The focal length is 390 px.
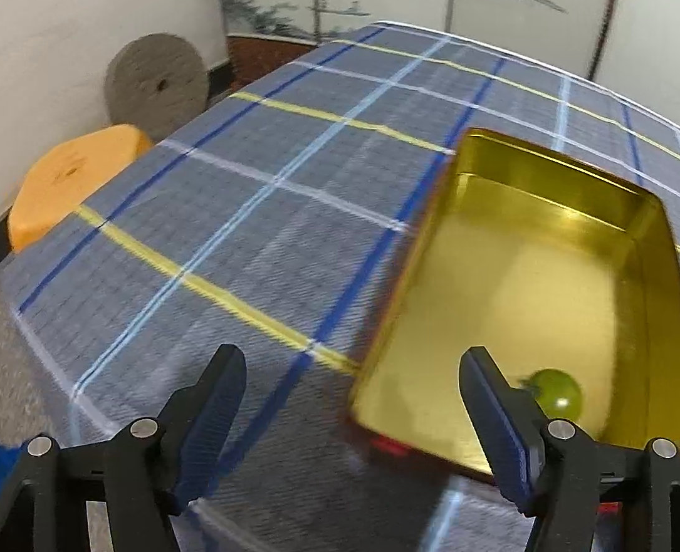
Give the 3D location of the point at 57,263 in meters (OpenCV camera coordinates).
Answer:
(-0.227, -0.006, 0.249)

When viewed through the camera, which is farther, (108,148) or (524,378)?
(108,148)

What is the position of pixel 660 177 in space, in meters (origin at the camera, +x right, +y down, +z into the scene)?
(0.367, -0.105, 0.317)

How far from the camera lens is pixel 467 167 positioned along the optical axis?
11.36 inches

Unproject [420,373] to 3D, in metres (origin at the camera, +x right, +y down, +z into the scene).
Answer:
(0.043, 0.053, 0.201)

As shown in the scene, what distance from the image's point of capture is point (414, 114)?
36.5cm

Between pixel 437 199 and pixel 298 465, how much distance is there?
16.3cm

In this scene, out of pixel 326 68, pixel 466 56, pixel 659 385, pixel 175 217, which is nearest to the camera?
pixel 659 385

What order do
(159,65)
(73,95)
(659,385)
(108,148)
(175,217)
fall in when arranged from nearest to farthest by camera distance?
1. (659,385)
2. (175,217)
3. (108,148)
4. (73,95)
5. (159,65)

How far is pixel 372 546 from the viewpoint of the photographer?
14.5cm

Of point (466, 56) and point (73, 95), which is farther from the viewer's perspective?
point (73, 95)

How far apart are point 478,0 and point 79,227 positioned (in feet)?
3.61

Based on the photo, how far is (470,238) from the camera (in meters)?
0.26

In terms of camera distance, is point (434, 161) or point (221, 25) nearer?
point (434, 161)

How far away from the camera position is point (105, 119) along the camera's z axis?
1214 millimetres

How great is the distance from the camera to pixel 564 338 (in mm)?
209

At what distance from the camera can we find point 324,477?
0.550 feet

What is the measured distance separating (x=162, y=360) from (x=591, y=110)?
551 millimetres

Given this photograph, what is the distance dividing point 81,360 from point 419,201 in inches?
10.43

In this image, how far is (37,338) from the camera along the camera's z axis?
0.687 feet

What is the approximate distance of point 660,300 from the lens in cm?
19.5

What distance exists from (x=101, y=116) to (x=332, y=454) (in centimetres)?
154.3

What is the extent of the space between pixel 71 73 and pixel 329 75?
121.0 cm
